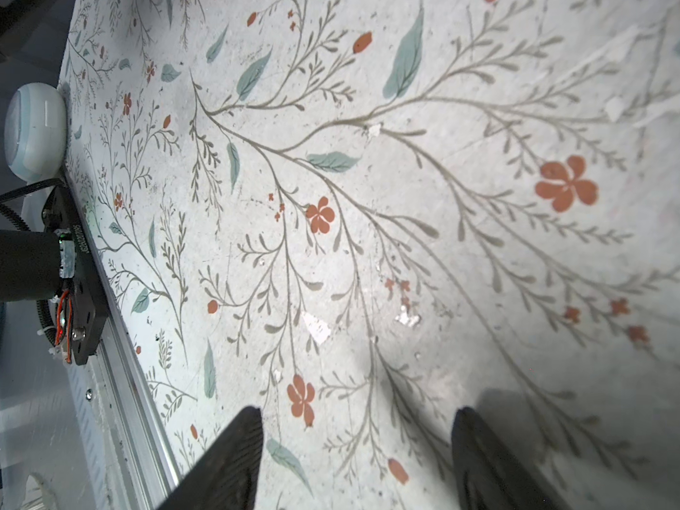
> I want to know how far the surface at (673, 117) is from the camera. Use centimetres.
6.9 cm
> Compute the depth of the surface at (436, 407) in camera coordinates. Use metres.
0.104 m
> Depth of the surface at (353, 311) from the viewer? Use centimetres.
12.6 cm
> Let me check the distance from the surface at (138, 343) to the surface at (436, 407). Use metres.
0.231 m
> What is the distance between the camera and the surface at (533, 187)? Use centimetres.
8.7 cm
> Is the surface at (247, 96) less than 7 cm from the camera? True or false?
false
